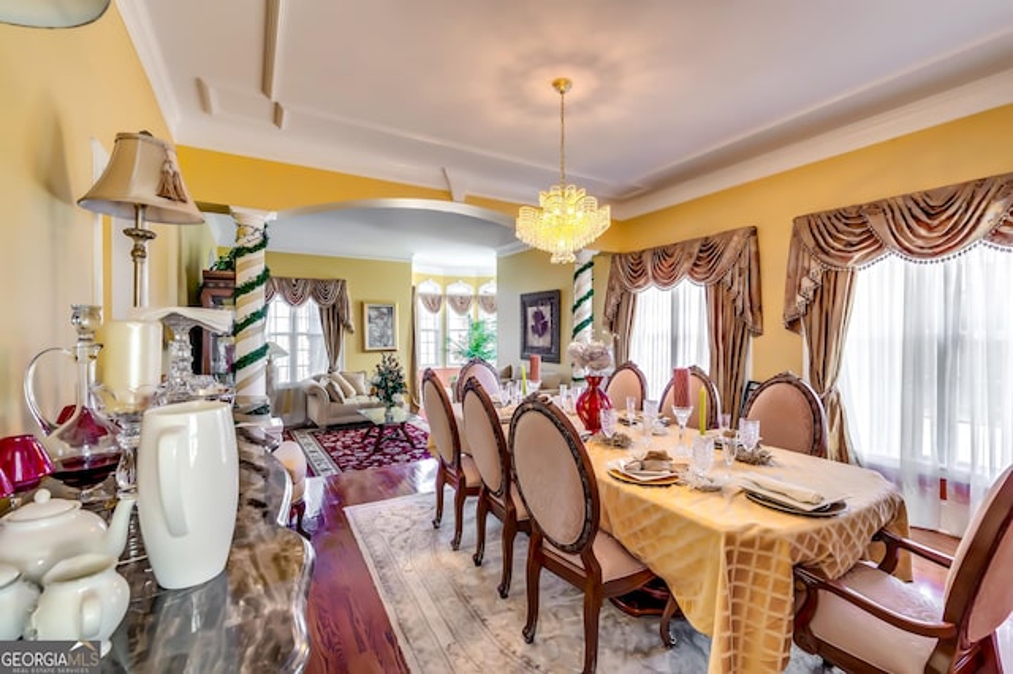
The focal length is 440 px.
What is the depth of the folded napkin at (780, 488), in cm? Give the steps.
Opposite edges: (744, 479), (826, 502)
Real span ≈ 30.1 cm
Apparent span = sqrt((826 - 744)^2 + (502 - 479)^2) = 85 px
Distance from the camera = focal length * real span / apparent span = 440 * 30.1 / 85 = 155.8 cm
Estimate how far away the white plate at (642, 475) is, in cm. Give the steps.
Opposite edges: (607, 471), (680, 476)
Real span ≈ 28.7 cm
Apparent span = sqrt((680 - 607)^2 + (476 - 471)^2) = 73 px
Distance from the camera = focal length * real span / apparent span = 440 * 28.7 / 73 = 173.0 cm
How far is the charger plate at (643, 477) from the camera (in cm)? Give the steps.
Opposite edges: (609, 476), (680, 480)
Real span ≈ 27.6 cm
Apparent span = sqrt((680 - 609)^2 + (480 - 476)^2) = 71 px
Distance from the camera = focal length * real span / apparent span = 440 * 27.6 / 71 = 171.0 cm
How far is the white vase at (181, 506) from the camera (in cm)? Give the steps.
Opposite edges: (188, 401), (187, 588)
Real span ≈ 27.7 cm
Apparent span = sqrt((188 - 187)^2 + (588 - 401)^2) = 187 px
Distance from the camera = focal length * real span / apparent span = 440 * 27.7 / 187 = 65.2 cm
